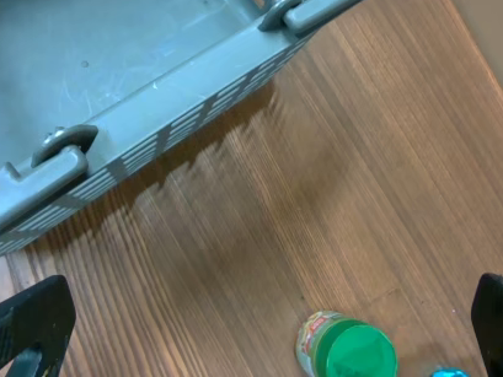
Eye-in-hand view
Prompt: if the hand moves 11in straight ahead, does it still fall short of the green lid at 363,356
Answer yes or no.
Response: no

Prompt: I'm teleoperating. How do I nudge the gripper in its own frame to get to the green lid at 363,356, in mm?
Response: right: 75mm, down: 226mm, forward: 155mm

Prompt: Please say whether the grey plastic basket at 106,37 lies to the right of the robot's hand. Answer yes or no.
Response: no

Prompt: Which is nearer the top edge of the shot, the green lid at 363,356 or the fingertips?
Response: the fingertips

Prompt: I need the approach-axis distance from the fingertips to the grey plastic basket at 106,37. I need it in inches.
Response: roughly 13.0in

